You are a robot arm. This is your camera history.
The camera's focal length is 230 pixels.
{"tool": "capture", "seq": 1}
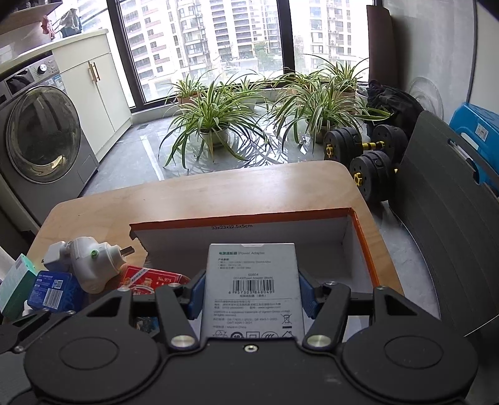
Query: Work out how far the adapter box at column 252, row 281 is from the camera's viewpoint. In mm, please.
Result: 116
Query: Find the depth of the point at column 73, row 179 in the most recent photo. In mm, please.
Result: 972
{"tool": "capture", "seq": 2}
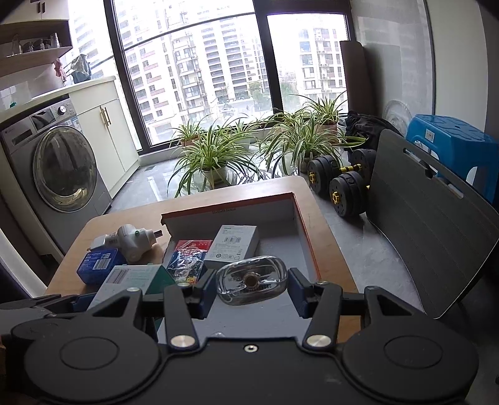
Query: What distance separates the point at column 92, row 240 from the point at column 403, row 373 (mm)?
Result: 589
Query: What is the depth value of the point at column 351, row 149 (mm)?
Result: 1164
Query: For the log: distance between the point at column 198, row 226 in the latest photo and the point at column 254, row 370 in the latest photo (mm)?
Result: 357
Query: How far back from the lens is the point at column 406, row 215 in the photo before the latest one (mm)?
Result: 645
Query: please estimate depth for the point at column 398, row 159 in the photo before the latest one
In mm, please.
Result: 812
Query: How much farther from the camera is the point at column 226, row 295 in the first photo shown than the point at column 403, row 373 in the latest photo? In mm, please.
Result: 74
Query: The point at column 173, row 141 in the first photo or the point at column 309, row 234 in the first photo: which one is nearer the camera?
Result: point at column 309, row 234 in the first photo
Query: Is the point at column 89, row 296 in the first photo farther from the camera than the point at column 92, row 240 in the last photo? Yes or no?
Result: no
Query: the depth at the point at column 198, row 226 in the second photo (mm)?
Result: 391
